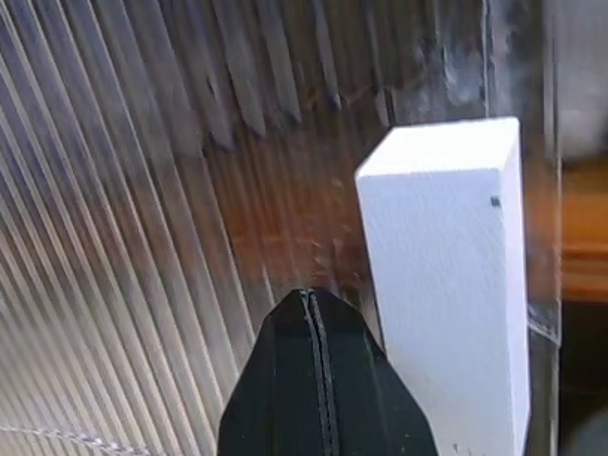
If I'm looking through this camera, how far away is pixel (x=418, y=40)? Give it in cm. Its depth is about 10.1 cm.
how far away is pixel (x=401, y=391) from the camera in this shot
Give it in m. Looks like 0.079 m.
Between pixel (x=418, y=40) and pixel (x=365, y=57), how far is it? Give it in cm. They're about 1.0 cm apart.
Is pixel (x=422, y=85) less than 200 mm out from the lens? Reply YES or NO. YES.
